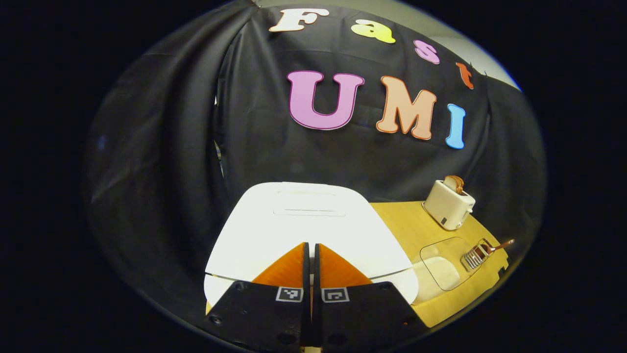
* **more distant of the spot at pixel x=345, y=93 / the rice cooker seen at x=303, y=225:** The spot at pixel x=345, y=93.
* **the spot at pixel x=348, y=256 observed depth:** 5.9 inches.
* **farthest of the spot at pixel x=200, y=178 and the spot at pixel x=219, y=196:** The spot at pixel x=219, y=196.
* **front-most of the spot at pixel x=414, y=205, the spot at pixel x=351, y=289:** The spot at pixel x=351, y=289.
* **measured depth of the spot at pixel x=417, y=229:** 18.0 inches.
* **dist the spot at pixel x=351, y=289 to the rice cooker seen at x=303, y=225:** 5.3 inches.
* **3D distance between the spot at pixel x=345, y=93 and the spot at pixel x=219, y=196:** 27.4 inches.
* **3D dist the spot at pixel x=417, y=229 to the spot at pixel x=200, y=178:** 32.4 inches.
